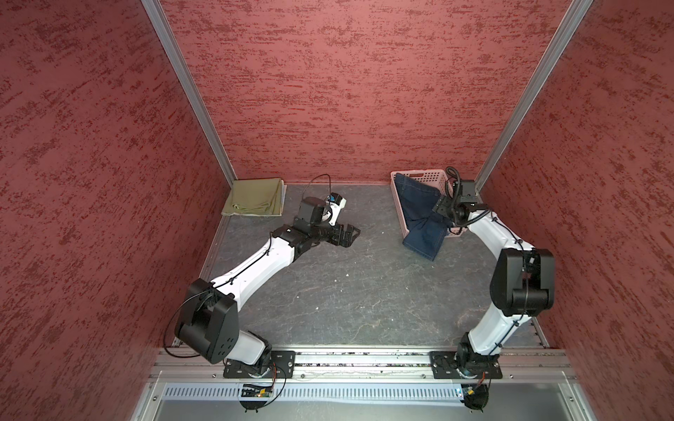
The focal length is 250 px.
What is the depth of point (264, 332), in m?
0.81
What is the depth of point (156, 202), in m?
0.76
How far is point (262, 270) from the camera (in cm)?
50.7
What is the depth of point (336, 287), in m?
0.91
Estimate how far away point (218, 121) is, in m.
1.01
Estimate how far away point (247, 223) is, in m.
1.10
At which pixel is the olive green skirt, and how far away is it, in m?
(258, 196), 1.104 m
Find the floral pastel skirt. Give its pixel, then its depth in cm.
(284, 187), 121.4 cm
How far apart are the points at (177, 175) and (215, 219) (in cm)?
30.9
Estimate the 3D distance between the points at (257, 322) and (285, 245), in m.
0.42
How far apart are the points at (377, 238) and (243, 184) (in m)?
0.66
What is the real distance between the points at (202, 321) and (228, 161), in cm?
87.6
